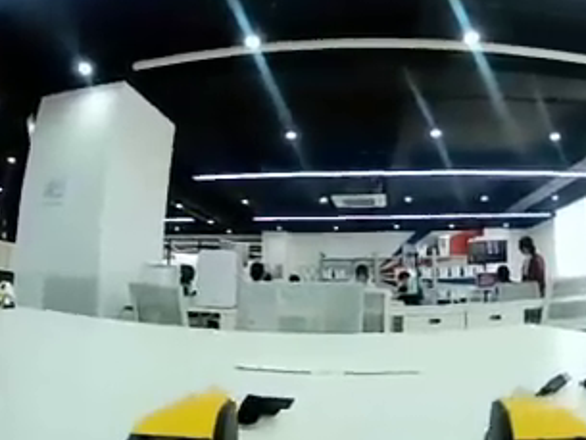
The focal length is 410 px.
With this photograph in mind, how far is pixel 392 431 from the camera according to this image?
1.076 feet

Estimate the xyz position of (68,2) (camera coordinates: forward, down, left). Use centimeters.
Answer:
(261.0, -172.4, 193.5)

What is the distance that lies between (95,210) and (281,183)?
10.172 feet

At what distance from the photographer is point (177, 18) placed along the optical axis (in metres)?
2.973

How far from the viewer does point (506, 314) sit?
2.357 metres

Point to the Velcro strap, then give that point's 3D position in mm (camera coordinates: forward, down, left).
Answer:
(262, 404), at (361, 177, 34)

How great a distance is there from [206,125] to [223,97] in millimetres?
697

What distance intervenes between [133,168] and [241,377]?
3.164 meters

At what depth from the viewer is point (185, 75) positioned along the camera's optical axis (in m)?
3.843

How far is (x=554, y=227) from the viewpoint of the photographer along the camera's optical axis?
5.082 metres

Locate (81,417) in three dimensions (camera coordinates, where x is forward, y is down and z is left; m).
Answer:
(0.316, 0.186, 0.209)

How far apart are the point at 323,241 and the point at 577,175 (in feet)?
12.742

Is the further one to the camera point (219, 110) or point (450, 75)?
point (219, 110)

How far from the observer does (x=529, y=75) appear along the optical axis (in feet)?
10.755

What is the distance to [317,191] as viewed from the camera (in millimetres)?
5563

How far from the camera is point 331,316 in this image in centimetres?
130.3

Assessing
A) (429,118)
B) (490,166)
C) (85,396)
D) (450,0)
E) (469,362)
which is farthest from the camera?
(490,166)

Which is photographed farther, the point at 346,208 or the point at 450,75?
the point at 346,208
